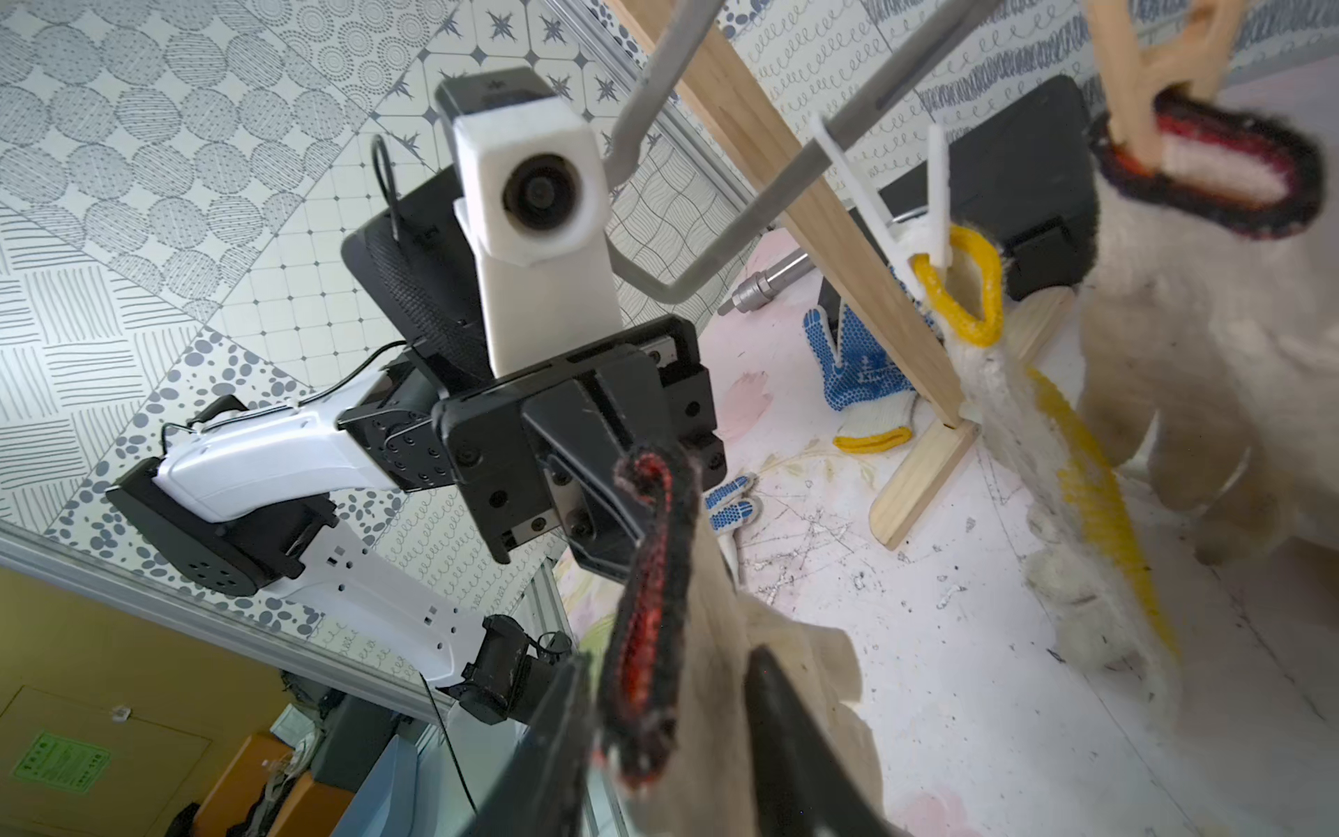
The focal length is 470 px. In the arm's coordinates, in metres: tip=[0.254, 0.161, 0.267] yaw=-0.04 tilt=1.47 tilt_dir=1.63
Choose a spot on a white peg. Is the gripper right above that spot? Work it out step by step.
White peg: pixel (934, 196)
Where the gripper would land: below the image
Offset right in the image ≈ 0.110 m
Offset up in the image ≈ 0.129 m
Image right, in the arm's axes = (cos(yaw), sin(yaw)) = (cos(-0.04), sin(-0.04)) = (0.999, -0.040)
Image up, in the arm's axes = (-sin(yaw), cos(yaw)) = (0.040, 0.999)
Move = offset right × image right + offset up × image up = 0.110 × (0.999, -0.040) + 0.129 × (0.040, 0.999) = (0.115, 0.124) m
Target = tip + move = (0.254, 0.161) + (0.115, 0.124) = (0.369, 0.285) m
Length of the move = √(0.115² + 0.124²) = 0.169 m
Lined up (within 0.02 m)? 0.169 ≥ 0.02, so no
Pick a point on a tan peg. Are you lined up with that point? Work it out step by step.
Tan peg: pixel (1151, 65)
Where the gripper would land: below the image
Offset right in the image ≈ 0.155 m
Offset up in the image ≈ 0.096 m
Image right, in the arm's axes = (cos(yaw), sin(yaw)) = (cos(-0.04), sin(-0.04)) = (0.999, -0.040)
Image up, in the arm's axes = (-sin(yaw), cos(yaw)) = (0.040, 0.999)
Move = offset right × image right + offset up × image up = 0.155 × (0.999, -0.040) + 0.096 × (0.040, 0.999) = (0.159, 0.090) m
Target = tip + move = (0.254, 0.161) + (0.159, 0.090) = (0.413, 0.251) m
Length of the move = √(0.159² + 0.090²) = 0.183 m
Lined up (within 0.02 m)? 0.183 ≥ 0.02, so no
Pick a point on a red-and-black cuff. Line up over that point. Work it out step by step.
Red-and-black cuff: pixel (1203, 167)
Where the gripper would land: below the image
Offset right in the image ≈ 0.150 m
Offset up in the image ≈ 0.081 m
Image right, in the arm's axes = (cos(yaw), sin(yaw)) = (cos(-0.04), sin(-0.04)) = (0.999, -0.040)
Image up, in the arm's axes = (-sin(yaw), cos(yaw)) = (0.040, 0.999)
Move = offset right × image right + offset up × image up = 0.150 × (0.999, -0.040) + 0.081 × (0.040, 0.999) = (0.153, 0.075) m
Target = tip + move = (0.254, 0.161) + (0.153, 0.075) = (0.407, 0.236) m
Length of the move = √(0.153² + 0.075²) = 0.170 m
Lined up already (within 0.02 m)? 0.170 ≥ 0.02, so no
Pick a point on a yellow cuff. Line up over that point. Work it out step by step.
Yellow cuff: pixel (956, 290)
Where the gripper would land: below the image
Offset right in the image ≈ 0.098 m
Offset up in the image ≈ 0.117 m
Image right, in the arm's axes = (cos(yaw), sin(yaw)) = (cos(-0.04), sin(-0.04)) = (0.999, -0.040)
Image up, in the arm's axes = (-sin(yaw), cos(yaw)) = (0.040, 0.999)
Move = offset right × image right + offset up × image up = 0.098 × (0.999, -0.040) + 0.117 × (0.040, 0.999) = (0.103, 0.113) m
Target = tip + move = (0.254, 0.161) + (0.103, 0.113) = (0.357, 0.274) m
Length of the move = √(0.103² + 0.113²) = 0.153 m
Lined up already (within 0.02 m)? 0.153 ≥ 0.02, so no
